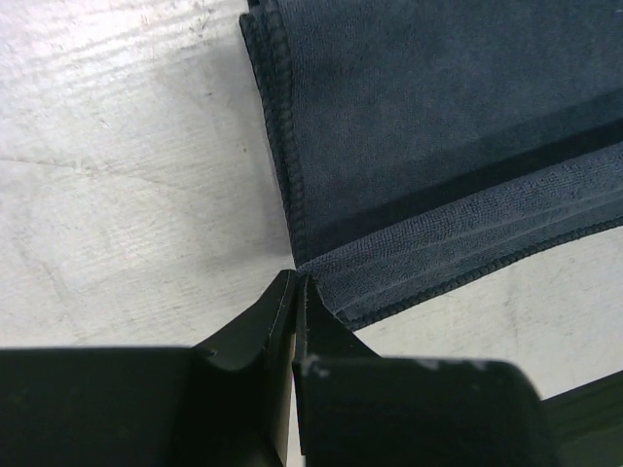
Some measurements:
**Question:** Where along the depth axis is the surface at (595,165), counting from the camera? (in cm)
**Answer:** around 17.4 cm

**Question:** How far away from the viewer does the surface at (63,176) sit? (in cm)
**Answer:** around 15.5 cm

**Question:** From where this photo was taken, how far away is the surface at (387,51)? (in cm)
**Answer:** around 15.6 cm

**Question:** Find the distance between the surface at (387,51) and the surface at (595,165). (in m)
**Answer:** around 0.110 m

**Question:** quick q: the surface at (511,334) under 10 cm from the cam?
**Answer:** no

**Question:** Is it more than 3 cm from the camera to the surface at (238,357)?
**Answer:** yes

